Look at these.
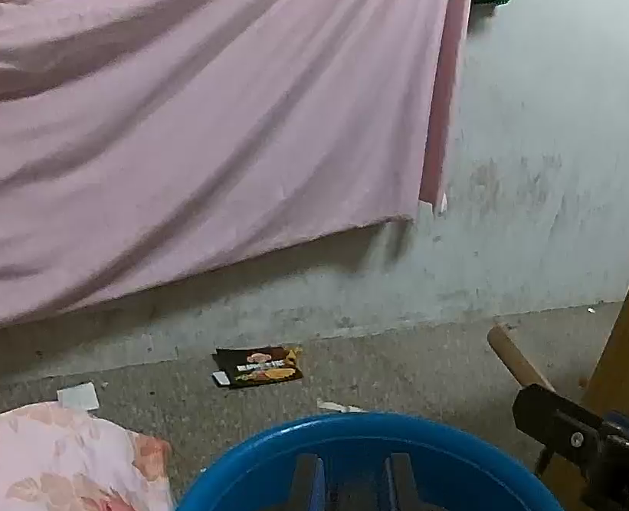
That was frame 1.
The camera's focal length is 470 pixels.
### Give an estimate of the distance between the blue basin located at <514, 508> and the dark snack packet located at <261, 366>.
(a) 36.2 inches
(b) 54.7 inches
(a) 36.2 inches

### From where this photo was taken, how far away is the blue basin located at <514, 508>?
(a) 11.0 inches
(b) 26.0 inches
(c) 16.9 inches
(a) 11.0 inches

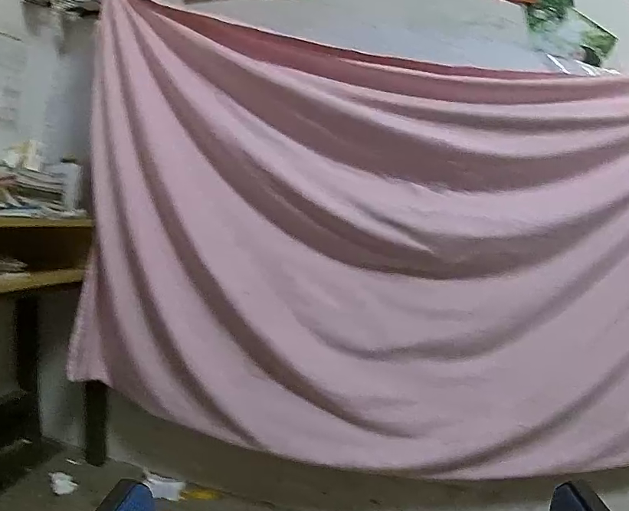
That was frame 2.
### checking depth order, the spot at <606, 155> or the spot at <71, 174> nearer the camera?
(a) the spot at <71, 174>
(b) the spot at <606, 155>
(b) the spot at <606, 155>

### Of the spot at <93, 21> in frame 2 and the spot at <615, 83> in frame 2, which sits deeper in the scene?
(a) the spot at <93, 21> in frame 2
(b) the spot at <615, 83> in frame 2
(a) the spot at <93, 21> in frame 2

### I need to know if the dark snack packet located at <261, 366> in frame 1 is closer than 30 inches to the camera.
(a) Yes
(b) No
(b) No

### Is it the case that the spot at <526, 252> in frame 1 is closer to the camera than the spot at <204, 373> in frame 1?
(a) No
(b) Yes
(a) No

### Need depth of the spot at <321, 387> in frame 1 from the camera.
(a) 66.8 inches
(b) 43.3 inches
(b) 43.3 inches

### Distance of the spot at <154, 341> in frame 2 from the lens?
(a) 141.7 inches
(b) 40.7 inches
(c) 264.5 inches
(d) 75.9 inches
(b) 40.7 inches

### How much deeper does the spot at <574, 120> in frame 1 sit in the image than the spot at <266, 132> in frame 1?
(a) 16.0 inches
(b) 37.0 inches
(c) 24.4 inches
(a) 16.0 inches

